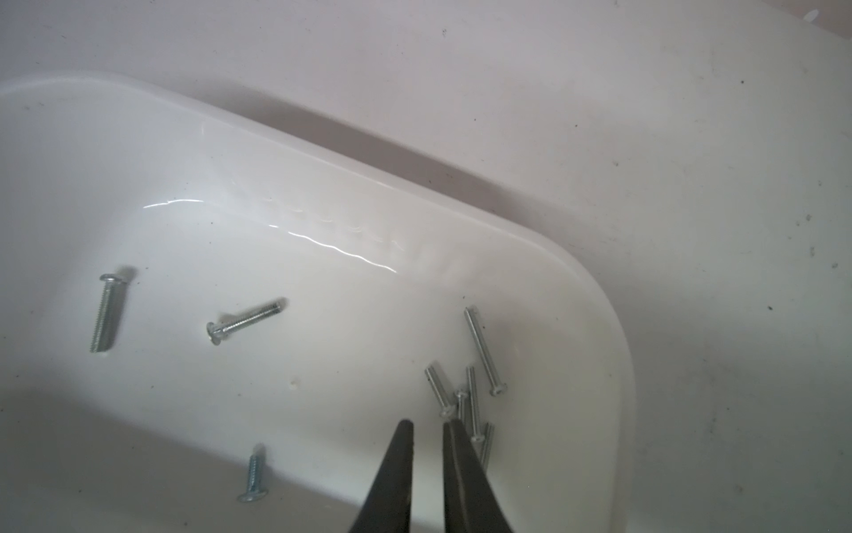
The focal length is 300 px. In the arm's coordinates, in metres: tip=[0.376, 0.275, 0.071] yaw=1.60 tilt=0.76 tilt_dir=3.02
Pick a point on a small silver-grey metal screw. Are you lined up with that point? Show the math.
Small silver-grey metal screw: at (108, 312)
Spot straight below the gripper: (410, 406)
Gap right in the image ≈ -0.146 m
Gap up in the image ≈ 0.040 m
Image right, in the arm's axes = (cos(yaw), sin(yaw)) = (cos(1.60), sin(1.60)) = (-0.029, 1.000)
Image up, in the arm's axes = (-sin(yaw), cos(yaw)) = (-1.000, -0.029)
Move = gap right × image right + gap up × image up = -0.146 × (-0.029, 1.000) + 0.040 × (-1.000, -0.029) = (-0.036, -0.147) m
New position = tip + move = (0.376, 0.275) + (-0.036, -0.147) = (0.340, 0.128) m
Length of the move = √((-0.036)² + (-0.147)²) = 0.151 m
Lined up (within 0.02 m)? 0.151 ≥ 0.02, so no
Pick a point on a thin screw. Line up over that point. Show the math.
Thin screw: at (498, 387)
Spot straight below the gripper: (410, 406)
Gap right in the image ≈ 0.046 m
Gap up in the image ≈ 0.008 m
Image right, in the arm's axes = (cos(yaw), sin(yaw)) = (cos(1.60), sin(1.60)) = (-0.029, 1.000)
Image up, in the arm's axes = (-sin(yaw), cos(yaw)) = (-1.000, -0.029)
Move = gap right × image right + gap up × image up = 0.046 × (-0.029, 1.000) + 0.008 × (-1.000, -0.029) = (-0.009, 0.046) m
New position = tip + move = (0.376, 0.275) + (-0.009, 0.046) = (0.367, 0.321) m
Length of the move = √((-0.009)² + 0.046²) = 0.047 m
Lined up already (within 0.02 m)? 0.047 ≥ 0.02, so no
